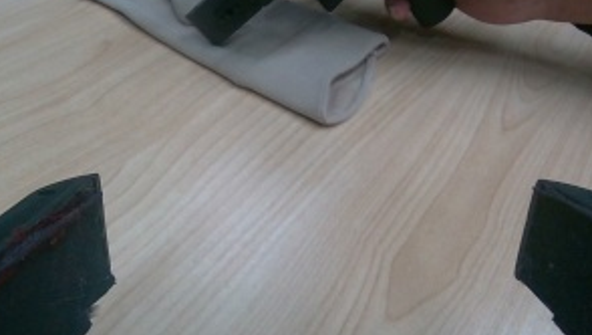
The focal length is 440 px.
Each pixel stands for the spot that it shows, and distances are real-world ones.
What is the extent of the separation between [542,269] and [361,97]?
16.3cm

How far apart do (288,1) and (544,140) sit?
17.8cm

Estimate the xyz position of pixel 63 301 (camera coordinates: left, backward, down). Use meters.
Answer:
(0.040, -0.071, 0.023)

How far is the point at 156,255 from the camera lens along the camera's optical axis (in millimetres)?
164

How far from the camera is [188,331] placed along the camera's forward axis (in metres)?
0.144

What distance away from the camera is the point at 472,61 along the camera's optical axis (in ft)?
0.900

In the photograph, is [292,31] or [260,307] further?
[292,31]

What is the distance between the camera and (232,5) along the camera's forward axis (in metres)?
0.236

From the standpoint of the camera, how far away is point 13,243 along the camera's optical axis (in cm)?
6.1

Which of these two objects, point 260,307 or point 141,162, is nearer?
point 260,307

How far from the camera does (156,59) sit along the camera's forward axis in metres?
0.258

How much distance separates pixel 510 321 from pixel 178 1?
0.822 ft

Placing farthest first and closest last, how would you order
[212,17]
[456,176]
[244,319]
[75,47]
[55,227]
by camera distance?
[75,47]
[212,17]
[456,176]
[244,319]
[55,227]

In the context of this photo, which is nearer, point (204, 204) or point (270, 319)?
point (270, 319)

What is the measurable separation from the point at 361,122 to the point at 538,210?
0.469ft

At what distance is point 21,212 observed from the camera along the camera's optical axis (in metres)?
0.070

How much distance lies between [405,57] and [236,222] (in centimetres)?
16.0

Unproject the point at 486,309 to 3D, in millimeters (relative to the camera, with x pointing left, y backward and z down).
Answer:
(-68, -158, 51)

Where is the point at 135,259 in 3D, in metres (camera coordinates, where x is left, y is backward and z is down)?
(0.061, -0.162, 0.035)

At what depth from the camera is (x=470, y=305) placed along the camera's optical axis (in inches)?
6.23

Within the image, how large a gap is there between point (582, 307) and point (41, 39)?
0.303 meters

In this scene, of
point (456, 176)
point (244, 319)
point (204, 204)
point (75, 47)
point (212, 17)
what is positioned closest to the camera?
point (244, 319)

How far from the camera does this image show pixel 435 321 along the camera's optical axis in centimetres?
15.3
